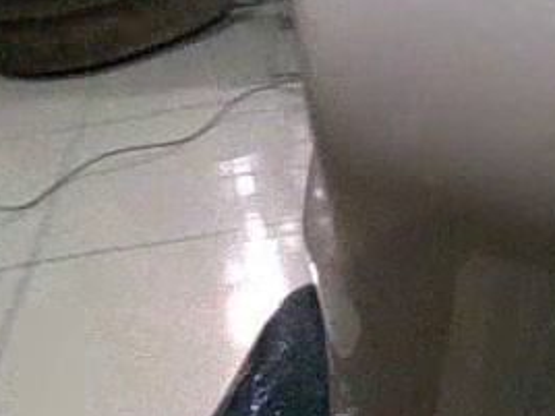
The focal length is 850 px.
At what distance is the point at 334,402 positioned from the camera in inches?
2.38

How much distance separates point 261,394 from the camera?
0.066 m

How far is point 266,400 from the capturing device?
0.214ft

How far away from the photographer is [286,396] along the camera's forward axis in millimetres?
65

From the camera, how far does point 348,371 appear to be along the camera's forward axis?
0.056 m

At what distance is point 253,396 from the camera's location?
66mm

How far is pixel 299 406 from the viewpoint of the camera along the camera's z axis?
6.4cm

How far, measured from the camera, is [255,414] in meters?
0.064
